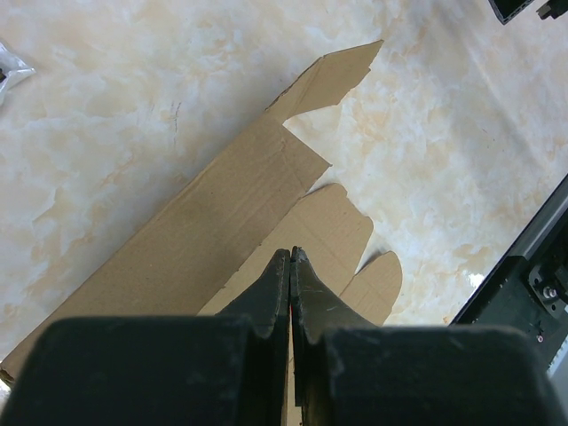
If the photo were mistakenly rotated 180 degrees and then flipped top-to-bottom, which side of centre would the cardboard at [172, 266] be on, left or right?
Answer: right
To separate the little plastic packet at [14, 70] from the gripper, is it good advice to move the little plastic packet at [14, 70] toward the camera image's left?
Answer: yes
